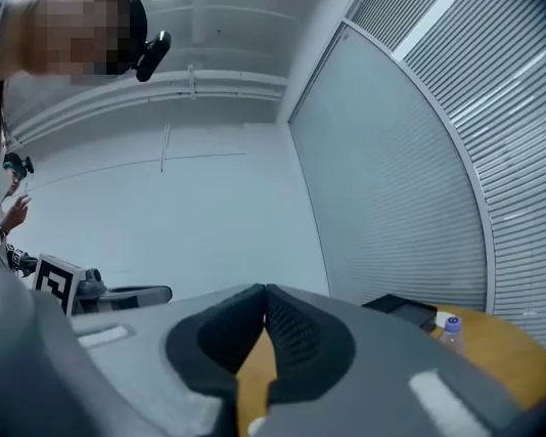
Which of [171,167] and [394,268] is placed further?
[171,167]

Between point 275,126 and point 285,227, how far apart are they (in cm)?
134.4

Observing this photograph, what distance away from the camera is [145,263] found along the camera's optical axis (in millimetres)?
1111

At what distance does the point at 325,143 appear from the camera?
3.503 ft

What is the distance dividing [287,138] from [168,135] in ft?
4.541

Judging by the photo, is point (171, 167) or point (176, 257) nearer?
point (176, 257)

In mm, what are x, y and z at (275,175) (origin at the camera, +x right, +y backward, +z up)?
(30, -1632, 467)

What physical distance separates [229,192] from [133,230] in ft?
3.286

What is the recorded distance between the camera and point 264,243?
4.676 ft

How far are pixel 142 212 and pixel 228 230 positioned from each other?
2.815 feet

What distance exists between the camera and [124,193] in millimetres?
1154

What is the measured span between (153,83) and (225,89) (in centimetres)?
76.4

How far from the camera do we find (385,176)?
0.678 meters

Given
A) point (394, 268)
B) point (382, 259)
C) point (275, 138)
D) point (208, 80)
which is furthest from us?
point (275, 138)

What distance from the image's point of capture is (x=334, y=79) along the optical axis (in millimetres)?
805

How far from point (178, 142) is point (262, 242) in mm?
1423

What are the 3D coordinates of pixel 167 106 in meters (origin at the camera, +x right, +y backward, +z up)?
(-1.389, -1.472, 1.449)

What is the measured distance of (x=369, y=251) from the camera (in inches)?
33.06

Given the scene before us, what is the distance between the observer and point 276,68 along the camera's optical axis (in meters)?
1.482

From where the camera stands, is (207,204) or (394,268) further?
(207,204)

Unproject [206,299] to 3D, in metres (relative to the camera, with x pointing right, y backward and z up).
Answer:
(-0.037, -0.078, -0.046)

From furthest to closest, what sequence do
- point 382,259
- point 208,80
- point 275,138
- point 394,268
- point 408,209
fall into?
point 275,138
point 208,80
point 382,259
point 394,268
point 408,209

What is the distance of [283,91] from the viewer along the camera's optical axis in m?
1.468
